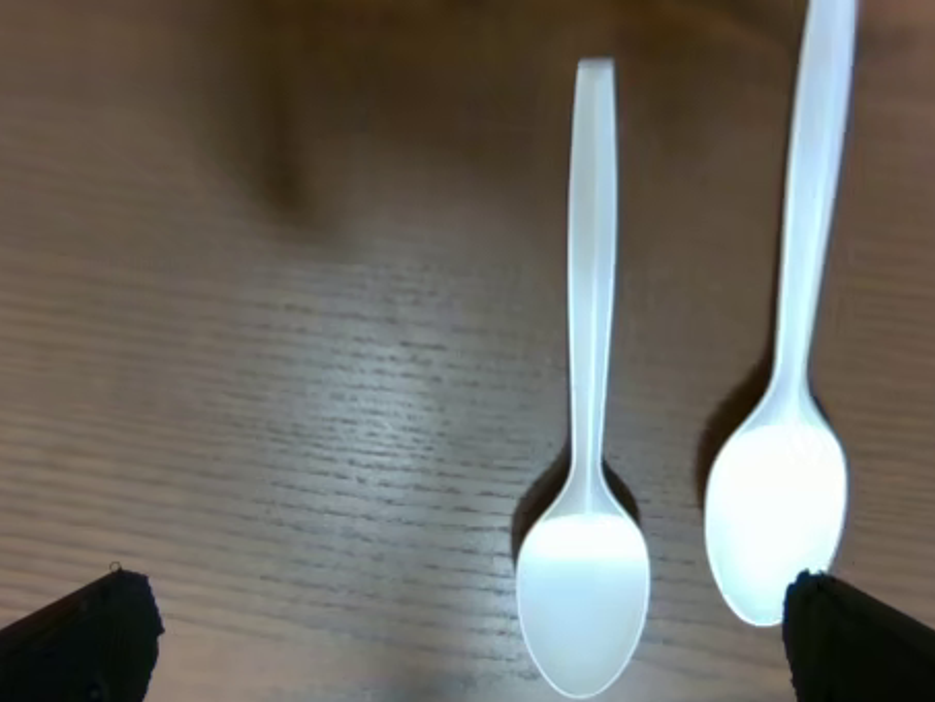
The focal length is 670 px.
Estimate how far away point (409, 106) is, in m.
0.15
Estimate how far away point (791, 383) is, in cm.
17.3
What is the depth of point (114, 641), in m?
0.09
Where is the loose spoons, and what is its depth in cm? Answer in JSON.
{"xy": [585, 589], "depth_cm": 18.4}
